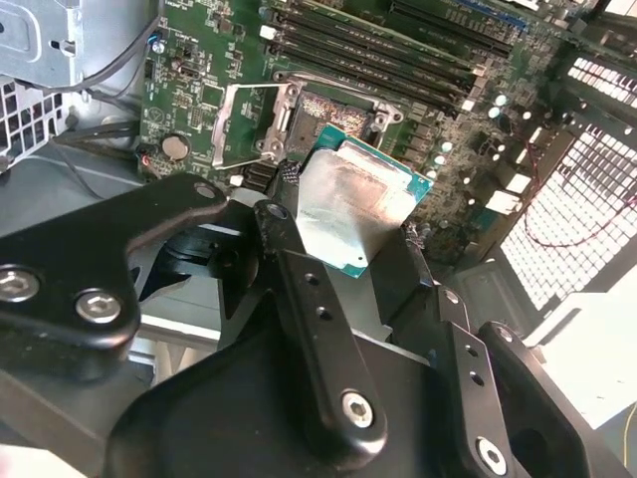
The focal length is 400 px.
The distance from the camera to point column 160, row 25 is 10.7 in.
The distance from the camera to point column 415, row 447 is 2.7 in.
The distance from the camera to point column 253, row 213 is 4.4 in.
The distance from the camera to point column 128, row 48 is 9.6 in.
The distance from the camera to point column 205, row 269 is 4.3 in.
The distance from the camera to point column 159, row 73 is 11.4 in.
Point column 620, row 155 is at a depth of 9.3 in.
